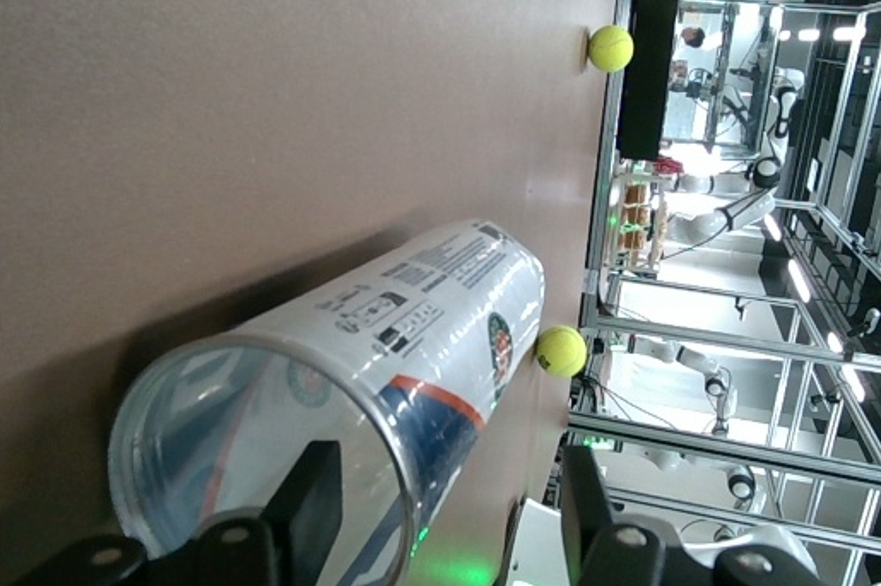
Query: What's the minimum gripper opening that fits around the ball at <611, 46> in centimeters?
Result: 6.4 cm
Query: Depth reading at the ball at <611, 46> in centimeters?
Result: 95.5 cm
Query: What is the true 3D distance from the ball at <611, 46> to the can at <390, 361> in centimeters?
Result: 87.6 cm
